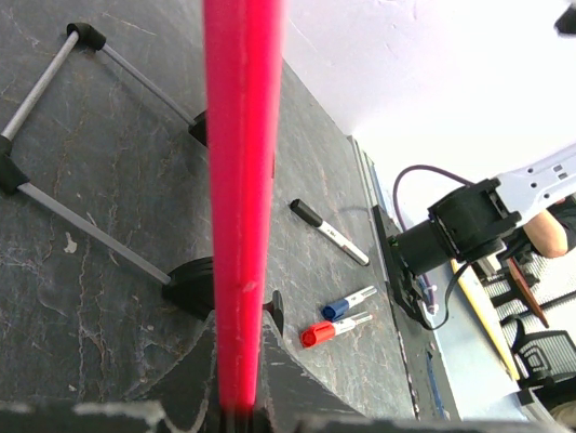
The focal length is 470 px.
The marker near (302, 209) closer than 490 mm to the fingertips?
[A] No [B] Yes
B
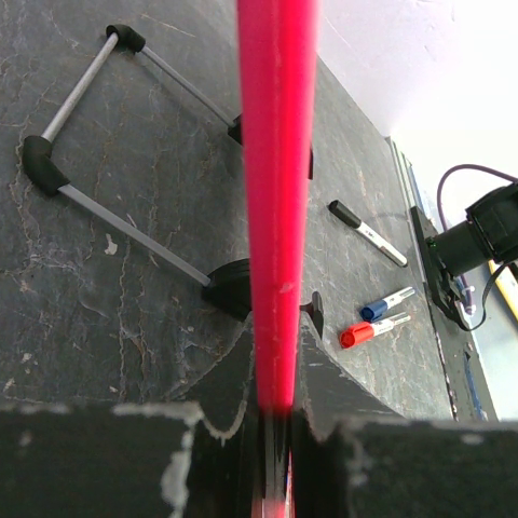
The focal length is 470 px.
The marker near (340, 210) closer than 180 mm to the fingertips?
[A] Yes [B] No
B
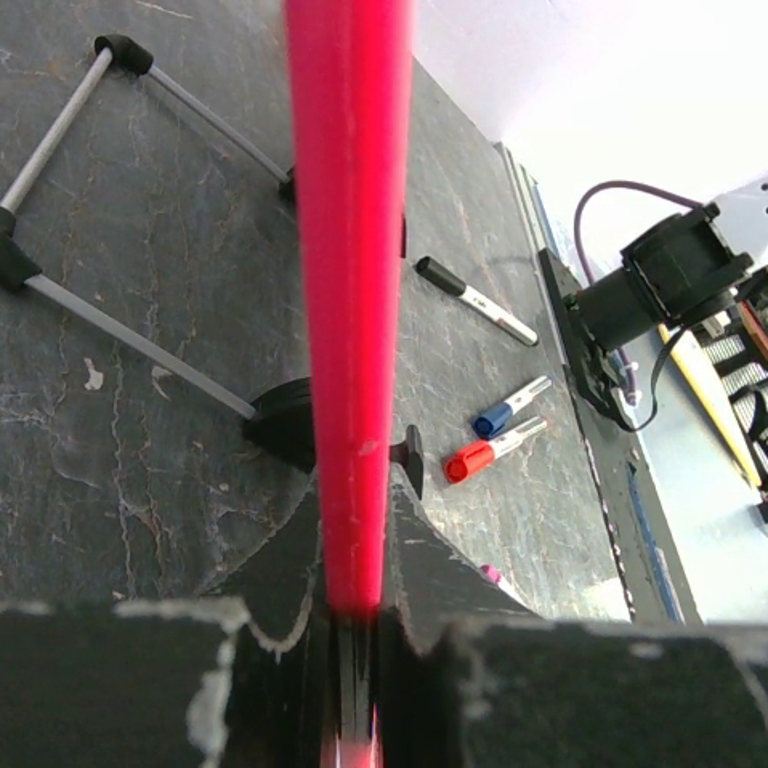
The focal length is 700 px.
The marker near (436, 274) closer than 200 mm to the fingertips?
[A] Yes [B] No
B
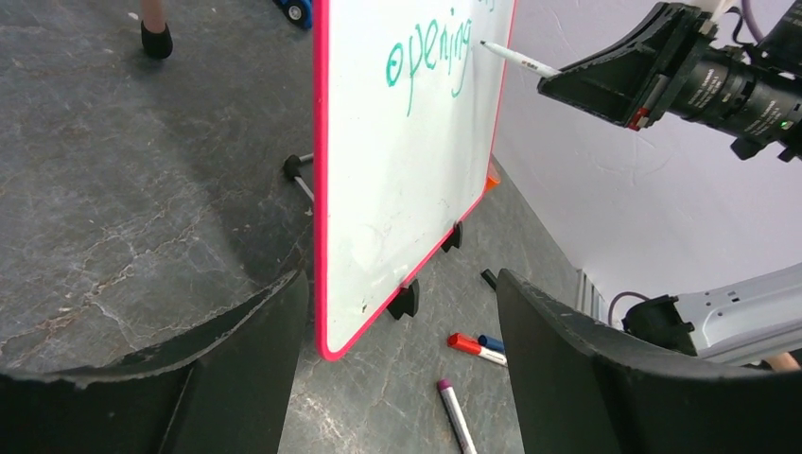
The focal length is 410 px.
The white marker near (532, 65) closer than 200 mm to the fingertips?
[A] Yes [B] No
B
